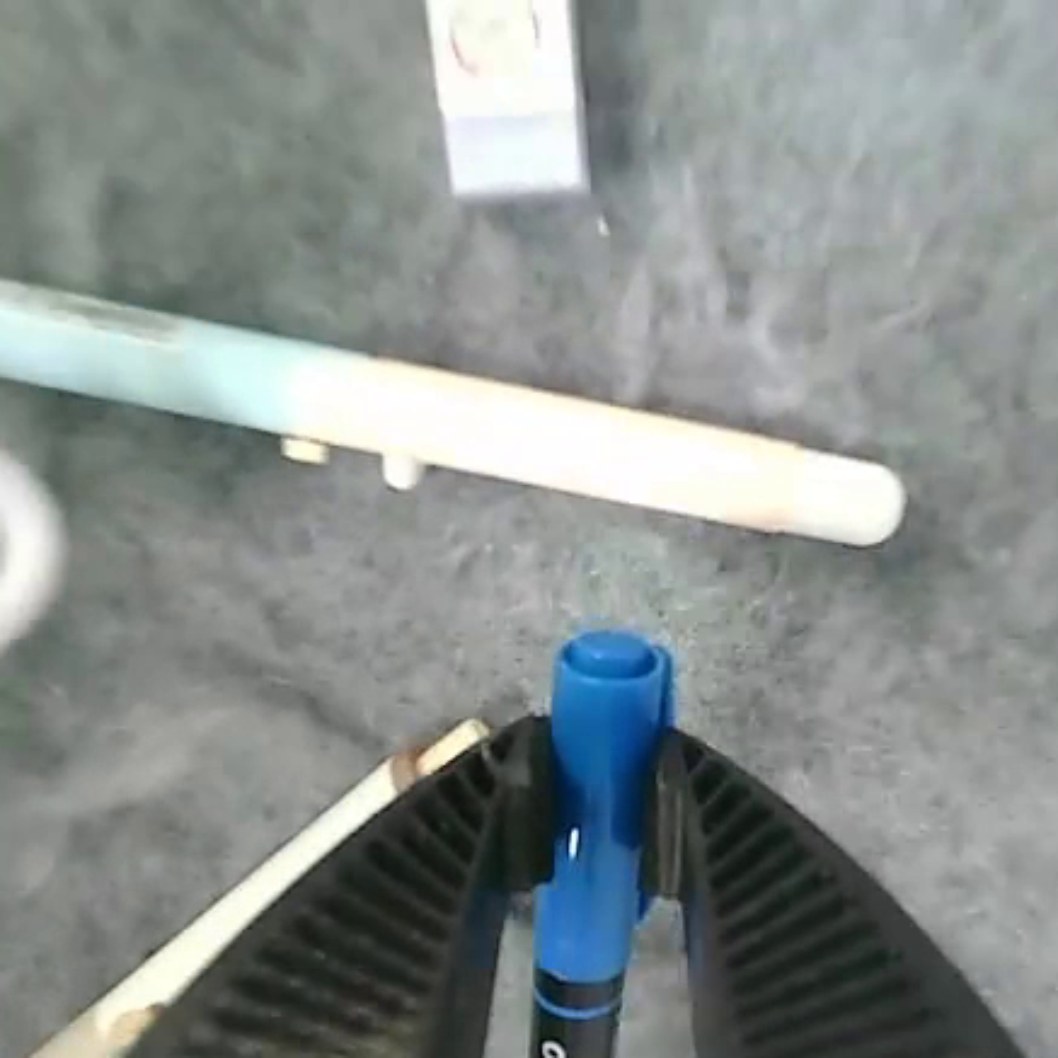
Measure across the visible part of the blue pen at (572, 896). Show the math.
Physical span ≈ 1.2 cm
Endpoints: (537, 894), (639, 902)
Span in pixels = sqrt((639 - 537)^2 + (902 - 894)^2) = 102 px
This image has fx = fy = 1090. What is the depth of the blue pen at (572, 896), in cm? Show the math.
Depth = focal length * physical span / span in pixels = 1090 * 1.2 / 102 = 12.8 cm
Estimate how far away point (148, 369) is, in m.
0.145
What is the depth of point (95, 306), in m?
0.146
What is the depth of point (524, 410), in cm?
14.8
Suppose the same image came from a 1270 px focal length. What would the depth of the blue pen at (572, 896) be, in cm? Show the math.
Depth = focal length * physical span / span in pixels = 1270 * 1.2 / 102 = 14.9 cm
